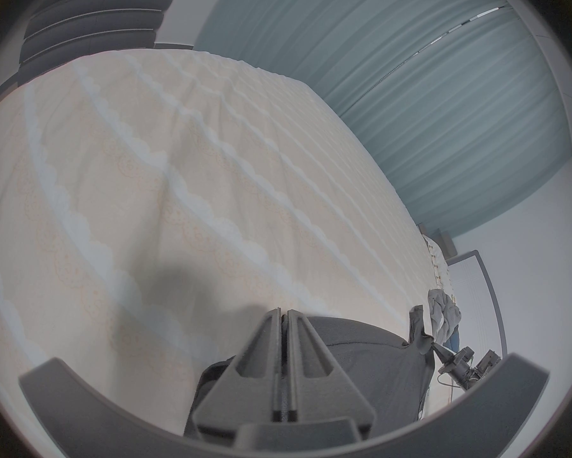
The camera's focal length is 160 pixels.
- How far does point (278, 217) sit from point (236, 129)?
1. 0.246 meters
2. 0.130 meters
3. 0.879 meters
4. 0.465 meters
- 2
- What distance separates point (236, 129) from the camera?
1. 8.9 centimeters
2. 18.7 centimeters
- 2
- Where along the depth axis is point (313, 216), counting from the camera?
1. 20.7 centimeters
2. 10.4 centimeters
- 1
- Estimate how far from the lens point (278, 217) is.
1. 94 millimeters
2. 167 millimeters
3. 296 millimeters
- 2
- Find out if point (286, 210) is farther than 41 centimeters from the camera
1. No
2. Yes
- 1
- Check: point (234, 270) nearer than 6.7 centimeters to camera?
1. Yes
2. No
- 2
